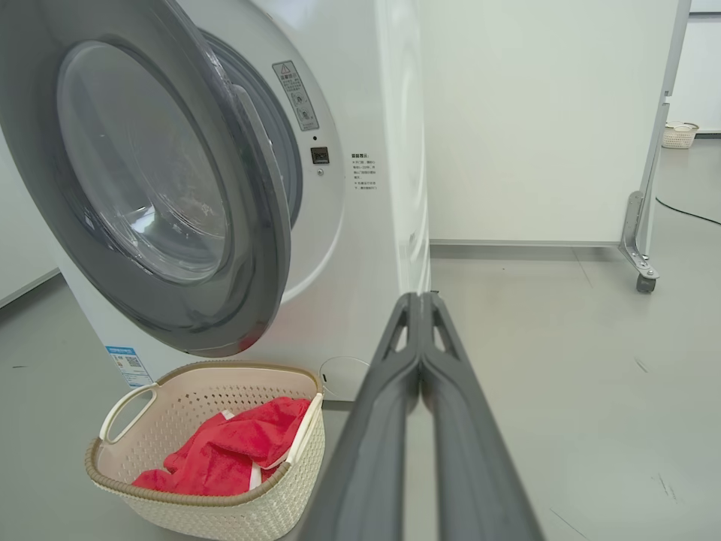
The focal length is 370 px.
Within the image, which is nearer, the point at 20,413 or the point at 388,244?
the point at 388,244

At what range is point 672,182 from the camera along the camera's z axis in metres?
1.666

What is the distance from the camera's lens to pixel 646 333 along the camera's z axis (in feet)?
2.499

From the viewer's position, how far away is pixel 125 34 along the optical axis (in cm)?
35.9

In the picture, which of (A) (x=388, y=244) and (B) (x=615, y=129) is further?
(B) (x=615, y=129)

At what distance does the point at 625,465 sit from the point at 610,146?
764 mm

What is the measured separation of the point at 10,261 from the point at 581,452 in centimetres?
155.2

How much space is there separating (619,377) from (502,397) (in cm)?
24.8

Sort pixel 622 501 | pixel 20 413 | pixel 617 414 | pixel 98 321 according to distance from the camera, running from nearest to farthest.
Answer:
pixel 622 501 < pixel 617 414 < pixel 98 321 < pixel 20 413

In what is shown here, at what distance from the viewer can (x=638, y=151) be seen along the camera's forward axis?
0.874m

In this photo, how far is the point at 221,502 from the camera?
431 millimetres

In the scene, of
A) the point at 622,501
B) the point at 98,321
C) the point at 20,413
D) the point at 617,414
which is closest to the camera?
the point at 622,501

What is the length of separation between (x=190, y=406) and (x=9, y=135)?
45.3 cm

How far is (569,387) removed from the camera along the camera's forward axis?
2.167 ft

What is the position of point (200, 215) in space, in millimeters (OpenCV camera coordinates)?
(-236, -81, 584)

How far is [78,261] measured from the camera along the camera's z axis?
593 mm

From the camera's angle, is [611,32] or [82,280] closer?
[82,280]

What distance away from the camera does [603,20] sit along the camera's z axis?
2.536 ft

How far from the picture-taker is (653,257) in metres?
1.059

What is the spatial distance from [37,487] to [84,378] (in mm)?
286

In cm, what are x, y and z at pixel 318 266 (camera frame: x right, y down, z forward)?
(-6.0, -0.7, 54.5)

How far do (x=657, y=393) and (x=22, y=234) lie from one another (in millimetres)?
1706

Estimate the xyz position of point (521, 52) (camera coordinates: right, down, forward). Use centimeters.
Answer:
(37.3, -50.7, 84.9)
